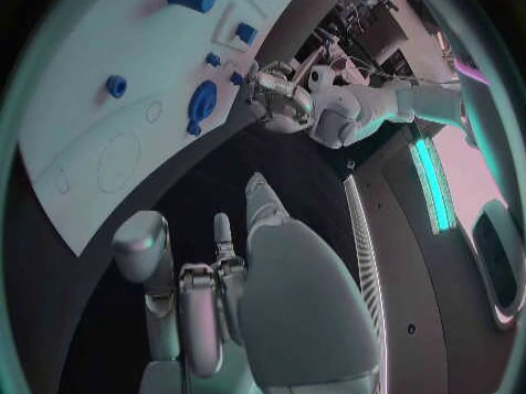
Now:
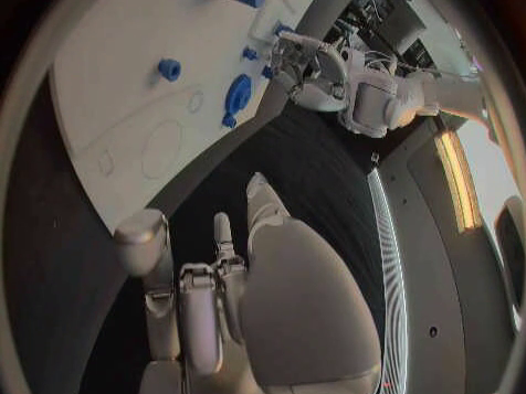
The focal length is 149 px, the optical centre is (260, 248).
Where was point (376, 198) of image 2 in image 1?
[351, 203]
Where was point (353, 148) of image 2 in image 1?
[329, 154]
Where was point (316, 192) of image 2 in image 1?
[291, 198]
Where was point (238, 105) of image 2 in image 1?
[201, 113]
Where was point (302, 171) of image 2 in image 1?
[277, 178]
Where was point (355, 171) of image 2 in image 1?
[331, 177]
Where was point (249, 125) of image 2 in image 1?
[218, 132]
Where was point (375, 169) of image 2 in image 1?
[350, 175]
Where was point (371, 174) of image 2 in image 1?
[347, 181]
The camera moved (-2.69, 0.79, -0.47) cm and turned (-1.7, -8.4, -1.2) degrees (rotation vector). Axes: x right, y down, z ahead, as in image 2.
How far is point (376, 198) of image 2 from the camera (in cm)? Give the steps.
Match in image 1: (351, 203)
Lens distortion: too large to triangulate
Estimated depth: about 176.9 cm
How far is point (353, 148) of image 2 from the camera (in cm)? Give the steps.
Match in image 1: (329, 154)
Lens distortion: too large to triangulate
Estimated depth: about 211.1 cm
